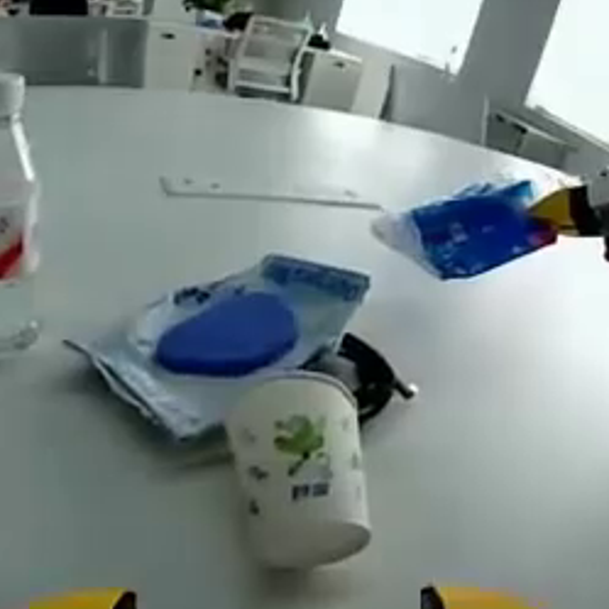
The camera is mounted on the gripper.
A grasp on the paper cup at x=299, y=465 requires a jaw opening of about 2.3 inches.
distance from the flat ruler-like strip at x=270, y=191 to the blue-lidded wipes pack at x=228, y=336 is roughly 13.2 inches
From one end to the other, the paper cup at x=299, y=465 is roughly 3.6 inches.
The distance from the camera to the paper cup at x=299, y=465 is 8.8 inches.
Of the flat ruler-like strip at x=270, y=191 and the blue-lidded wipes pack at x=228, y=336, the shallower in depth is the blue-lidded wipes pack.
